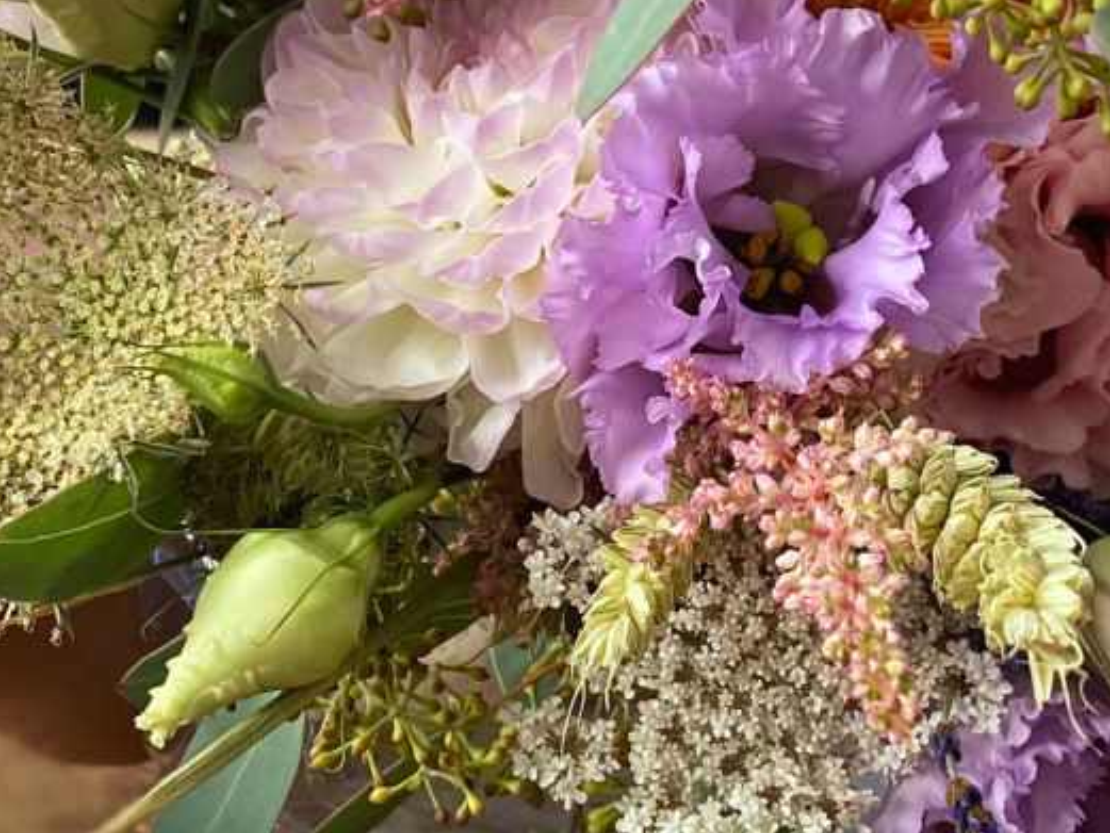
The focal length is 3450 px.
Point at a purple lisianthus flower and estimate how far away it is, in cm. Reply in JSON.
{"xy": [774, 214], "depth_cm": 51.7}
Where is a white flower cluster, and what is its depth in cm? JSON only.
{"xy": [727, 712], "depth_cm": 50.7}
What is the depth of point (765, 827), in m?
0.51
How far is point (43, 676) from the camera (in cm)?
59.7
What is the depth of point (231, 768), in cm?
52.6
